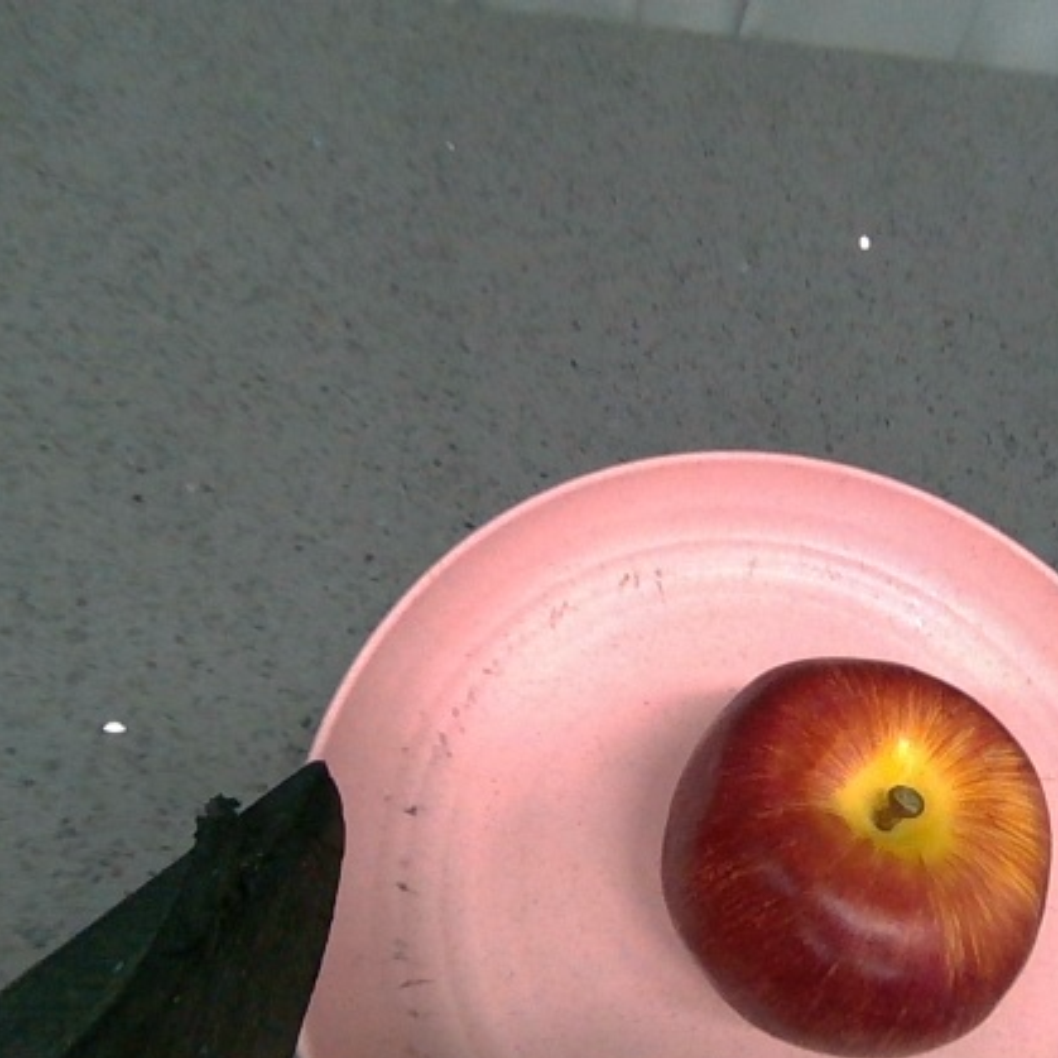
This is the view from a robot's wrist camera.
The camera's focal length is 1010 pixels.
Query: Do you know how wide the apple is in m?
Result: around 0.071 m
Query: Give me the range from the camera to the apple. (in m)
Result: around 0.183 m
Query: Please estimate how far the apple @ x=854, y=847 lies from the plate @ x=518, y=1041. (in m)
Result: around 0.094 m
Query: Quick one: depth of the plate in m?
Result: around 0.224 m
